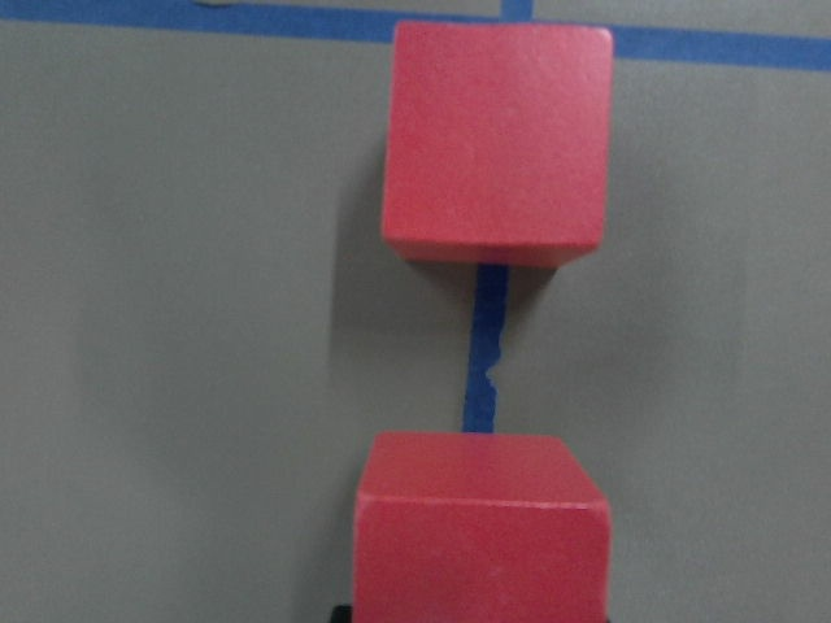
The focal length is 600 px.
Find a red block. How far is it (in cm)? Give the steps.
Position in the image: (481, 528)
Endpoints: (355, 527), (609, 527)
Apparent size = 609 - 355 = 254 px
True size ≈ 4.8 cm
Depth = focal length × true size / apparent size = 600 × 4.8 / 254 = 11.3 cm
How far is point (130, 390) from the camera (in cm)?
18.9
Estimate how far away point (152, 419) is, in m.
0.19
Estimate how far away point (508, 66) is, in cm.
13.2
